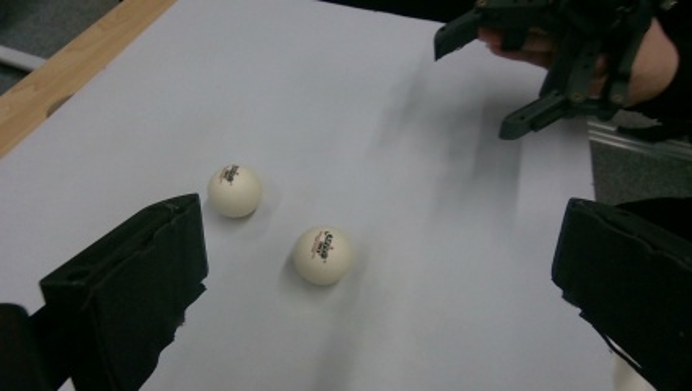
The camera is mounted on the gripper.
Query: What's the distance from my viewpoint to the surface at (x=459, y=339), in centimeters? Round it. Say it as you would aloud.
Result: twenty-three centimetres
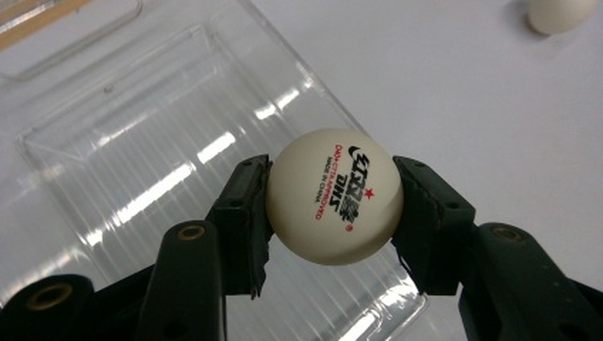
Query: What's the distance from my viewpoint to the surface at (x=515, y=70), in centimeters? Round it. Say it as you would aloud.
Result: twenty-four centimetres
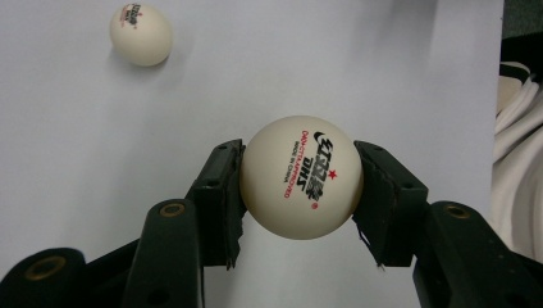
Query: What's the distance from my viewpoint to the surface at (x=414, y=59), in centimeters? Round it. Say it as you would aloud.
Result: twenty-three centimetres
